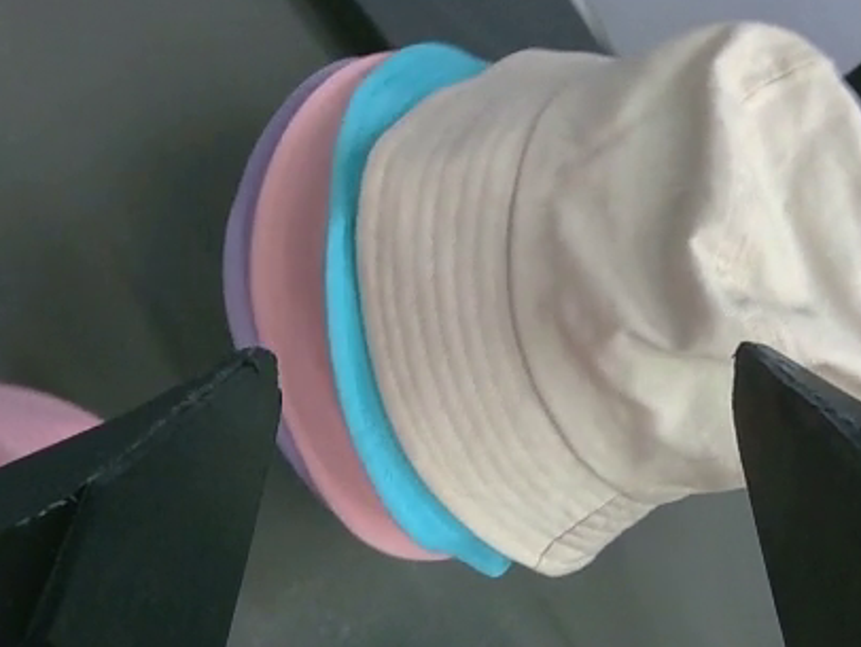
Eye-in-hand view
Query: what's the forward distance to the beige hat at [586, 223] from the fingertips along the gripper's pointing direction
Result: 3.7 in
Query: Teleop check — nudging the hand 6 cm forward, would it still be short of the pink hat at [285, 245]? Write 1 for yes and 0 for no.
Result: 1
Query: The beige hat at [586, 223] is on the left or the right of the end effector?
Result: right
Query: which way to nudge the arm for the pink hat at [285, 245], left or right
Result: left
